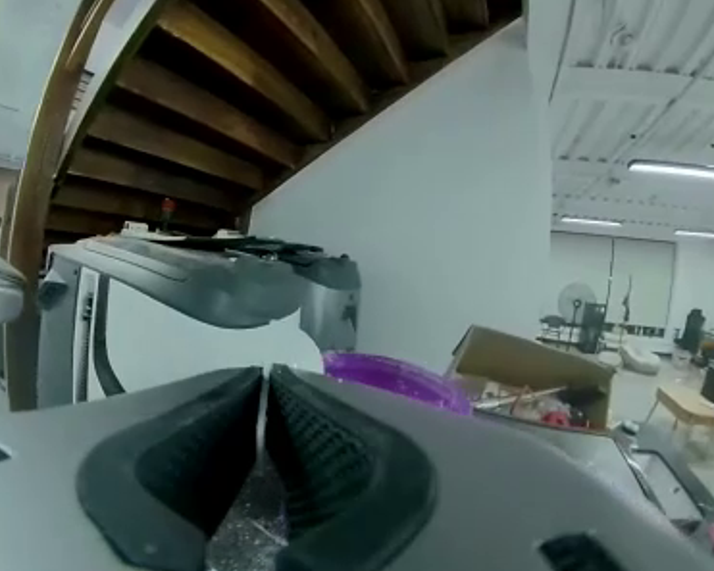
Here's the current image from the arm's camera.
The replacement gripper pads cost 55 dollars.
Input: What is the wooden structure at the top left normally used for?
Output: It is a staircase, used for walking up or down between floors.
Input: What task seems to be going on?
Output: No clear task is under way; the gripper is closed or nearly closed and doesn't appear to be holding anything.
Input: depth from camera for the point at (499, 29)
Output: 3.9 feet
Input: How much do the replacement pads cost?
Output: The replacement gripper pads cost 55 dollars.
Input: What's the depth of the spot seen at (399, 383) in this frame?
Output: 1.2 feet
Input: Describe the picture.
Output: A dark gripper is seen up close in a bright, white-walled room, with a grey machine under a wooden staircase, a purple rounded object, an open cardboard box and a fan in the background.
